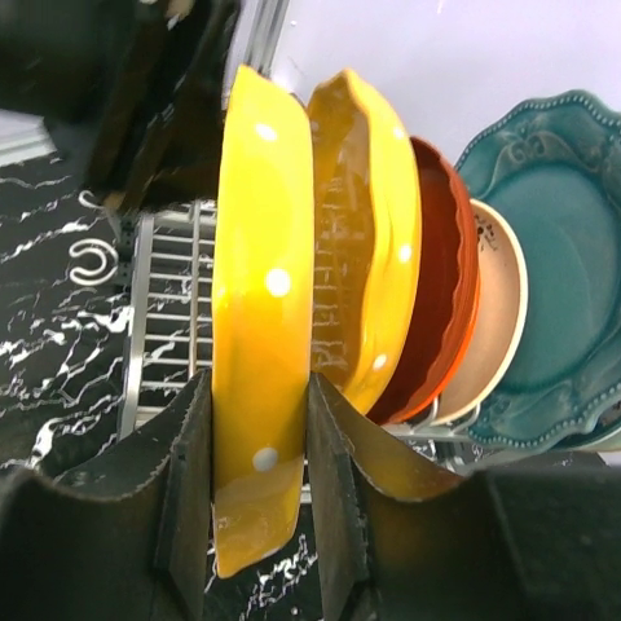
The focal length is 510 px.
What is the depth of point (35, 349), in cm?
48.9
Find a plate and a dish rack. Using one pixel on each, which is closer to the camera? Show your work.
Plate: at (567, 168), depth ≈ 27.0 cm
Dish rack: at (171, 329), depth ≈ 53.9 cm
Depths: 27.0 < 53.9
Answer: plate
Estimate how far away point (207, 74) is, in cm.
18.9
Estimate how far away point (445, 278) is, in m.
0.231
